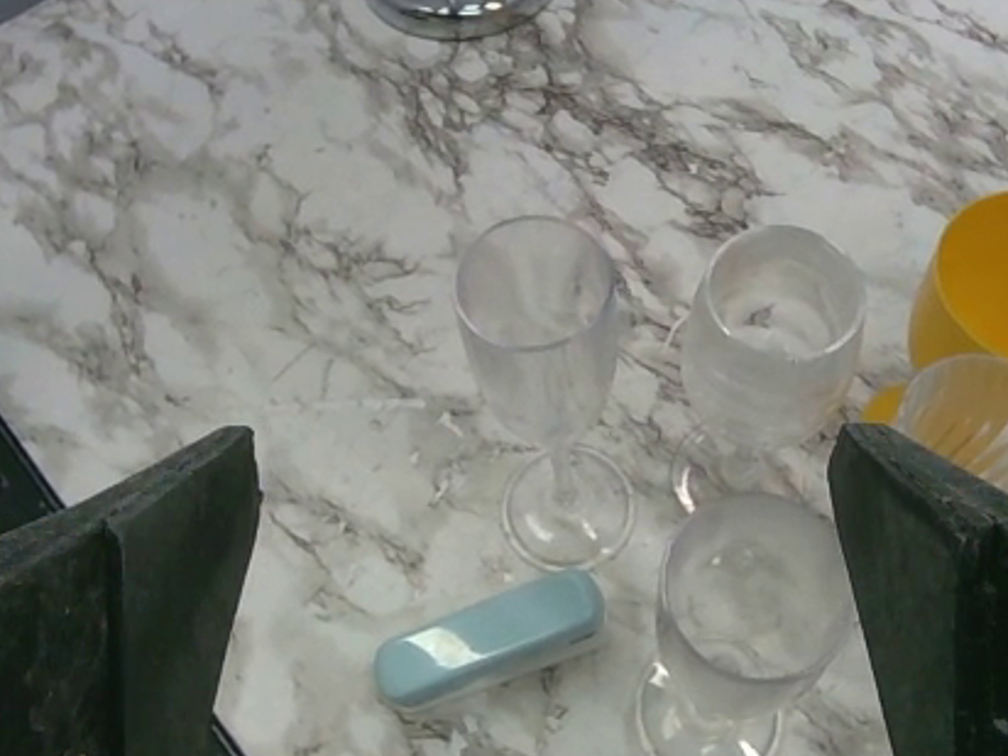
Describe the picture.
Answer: Several clear stemmed glasses, a yellow-orange cup and a light blue case sit on a marble-patterned surface, with dark gripper fingers at both sides.
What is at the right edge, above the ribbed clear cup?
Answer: It is a yellow-orange cup.
What is the true length of the blue case at (488, 642), not its size in pixels? No need to be exact.
Answer: 4 inches.
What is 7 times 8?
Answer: 7 times 8 is 56.
